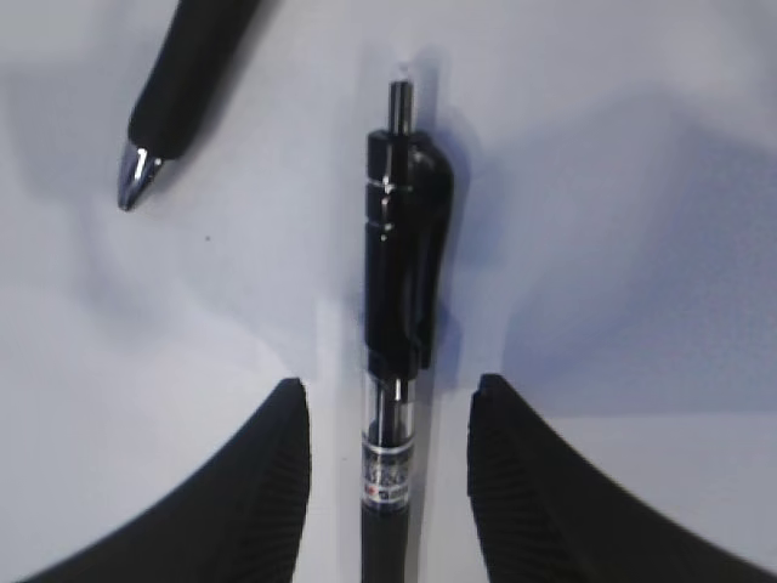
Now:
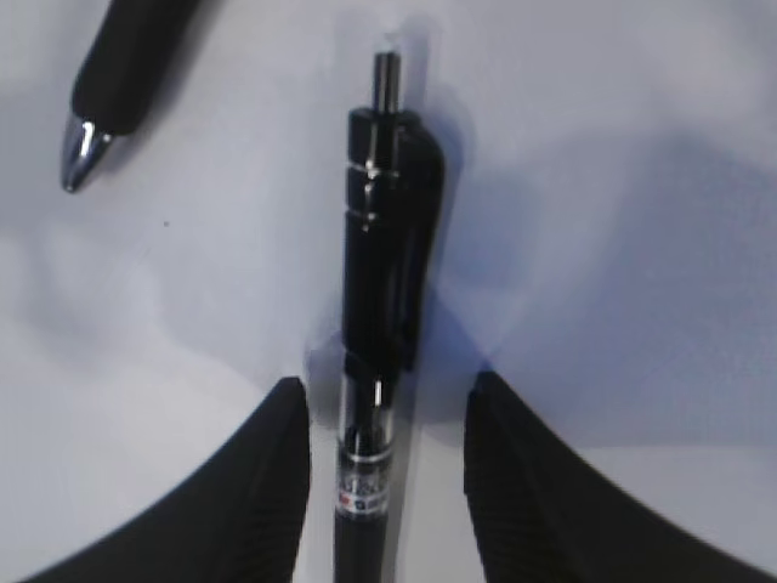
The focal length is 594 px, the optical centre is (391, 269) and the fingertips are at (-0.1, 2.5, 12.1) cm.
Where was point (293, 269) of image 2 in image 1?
[320, 275]
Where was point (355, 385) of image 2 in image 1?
[376, 382]
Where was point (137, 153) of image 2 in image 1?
[184, 174]
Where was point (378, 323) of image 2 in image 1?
[396, 324]
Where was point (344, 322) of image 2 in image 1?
[366, 323]
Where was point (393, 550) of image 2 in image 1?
[417, 537]
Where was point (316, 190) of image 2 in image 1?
[340, 204]
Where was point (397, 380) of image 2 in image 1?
[415, 376]
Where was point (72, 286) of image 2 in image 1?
[124, 293]
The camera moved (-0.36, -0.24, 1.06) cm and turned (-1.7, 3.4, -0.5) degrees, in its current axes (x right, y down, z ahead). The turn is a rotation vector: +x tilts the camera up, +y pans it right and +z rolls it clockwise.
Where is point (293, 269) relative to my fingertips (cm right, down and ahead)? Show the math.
In image 1: (320, 275)
Lens distortion: small
Corrected for the turn = (320, 275) rotated by (1.7, -3.4, 0.5) degrees = (284, 257)
Disparity in y = 257 - 269 = -12 px
Pixels from centre = 257 - 269 = -12 px
Depth = (focal length × move down - pixels from centre × move ahead) / disparity = (594 × (-0.24) - (-12) × 1.06) / (-12) = (-142.56 - (-12.72)) / (-12) = -129.84 / (-12) = 10.8 cm
Right of the camera = (x - centre x) × depth / focal length = (293 - 391) × 10.8 / 594 = -1.8 cm
Down from the camera = (y - centre y) × depth / focal length = (269 - 269) × 10.8 / 594 = 0.0 cm
From the fingertips = (right, down, depth) - fingertips = (-1.8, 0.0, 10.8) - (-0.1, 2.5, 12.1) = (-1.7, -2.5, -1.3) cm
Between the fingers? no
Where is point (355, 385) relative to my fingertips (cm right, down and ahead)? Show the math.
In image 1: (376, 382)
Lens distortion: small
Corrected for the turn = (376, 382) rotated by (1.7, -3.4, 0.5) degrees = (340, 364)
Disparity in y = 364 - 385 = -21 px
Pixels from centre = 364 - 269 = 95 px
Depth = (focal length × move down - pixels from centre × move ahead) / disparity = (594 × (-0.24) - 95 × 1.06) / (-21) = (-142.56 - 100.7) / (-21) = -243.26 / (-21) = 11.6 cm
Right of the camera = (x - centre x) × depth / focal length = (355 - 391) × 11.6 / 594 = -0.7 cm
Down from the camera = (y - centre y) × depth / focal length = (385 - 269) × 11.6 / 594 = 2.3 cm
From the fingertips = (right, down, depth) - fingertips = (-0.7, 2.3, 11.6) - (-0.1, 2.5, 12.1) = (-0.6, -0.2, -0.5) cm
Between the fingers? yes
